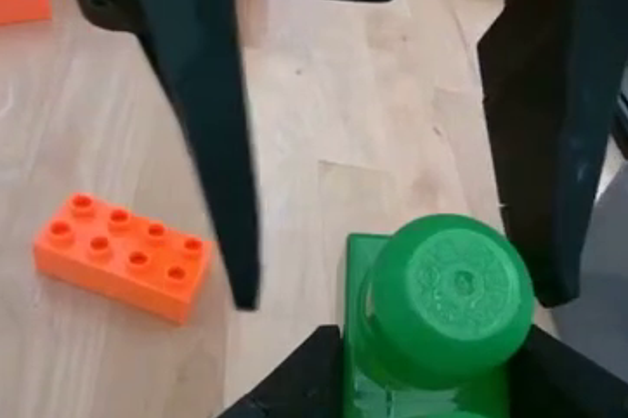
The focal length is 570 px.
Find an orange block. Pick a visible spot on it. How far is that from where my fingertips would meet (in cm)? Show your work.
Where the fingertips would meet: at (415, 348), depth ~ 10.9 cm
Orange block: at (104, 248), depth ~ 22.0 cm
Forward = object depth - fingertip depth = 22.0 - 10.9 = 11.1 cm
Right of the fingertips ~ -11.0 cm
Down from the fingertips ~ -2.0 cm
Straight-line distance = sqrt(forward**2 + right**2 + down**2) = sqrt(11.1**2 + (-11.0)**2 + (-2.0)**2) = 15.8 cm
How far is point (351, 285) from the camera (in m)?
0.10
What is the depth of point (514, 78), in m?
0.12
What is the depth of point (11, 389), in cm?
19.9
